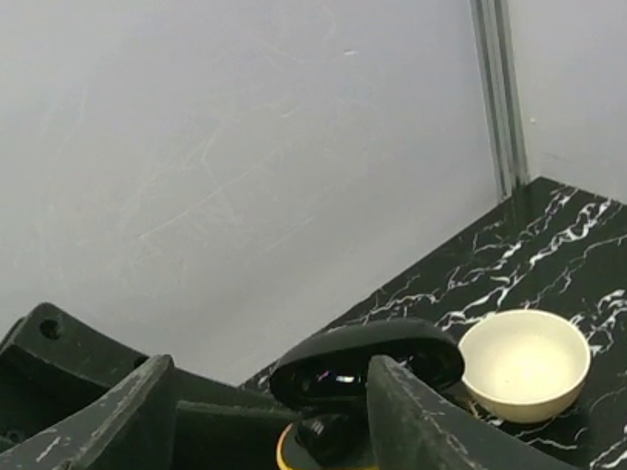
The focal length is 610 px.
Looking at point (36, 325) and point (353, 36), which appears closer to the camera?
point (36, 325)

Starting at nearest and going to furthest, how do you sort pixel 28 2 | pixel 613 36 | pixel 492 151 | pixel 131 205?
pixel 28 2 → pixel 131 205 → pixel 613 36 → pixel 492 151

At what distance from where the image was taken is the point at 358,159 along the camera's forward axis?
750 mm

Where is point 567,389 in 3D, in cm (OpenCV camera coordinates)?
(21.4, 13.0, 51.2)

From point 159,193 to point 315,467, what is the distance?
51.6 cm

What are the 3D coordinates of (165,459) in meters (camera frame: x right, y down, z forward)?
(-0.034, 0.052, 0.133)

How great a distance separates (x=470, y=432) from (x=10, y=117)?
547 millimetres

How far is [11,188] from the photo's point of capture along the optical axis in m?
0.552

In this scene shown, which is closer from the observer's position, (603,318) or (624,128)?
(603,318)

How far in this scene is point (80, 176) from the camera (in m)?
0.582

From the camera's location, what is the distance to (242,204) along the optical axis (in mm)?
687

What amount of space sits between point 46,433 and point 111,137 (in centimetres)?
53.4

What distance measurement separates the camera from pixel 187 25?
23.15 inches

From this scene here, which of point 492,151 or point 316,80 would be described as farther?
point 492,151

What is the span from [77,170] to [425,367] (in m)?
0.505

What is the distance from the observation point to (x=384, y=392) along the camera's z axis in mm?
127

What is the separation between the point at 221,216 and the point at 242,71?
156mm

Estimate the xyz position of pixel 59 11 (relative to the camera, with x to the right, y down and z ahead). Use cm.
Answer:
(-22.1, -19.3, 52.6)

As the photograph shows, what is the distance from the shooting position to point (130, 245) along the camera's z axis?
633mm

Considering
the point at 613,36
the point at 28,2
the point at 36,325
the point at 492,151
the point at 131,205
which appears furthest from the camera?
the point at 492,151

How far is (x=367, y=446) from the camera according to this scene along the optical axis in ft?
0.505

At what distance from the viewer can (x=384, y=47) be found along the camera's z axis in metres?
0.713

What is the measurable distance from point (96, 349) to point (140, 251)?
469mm
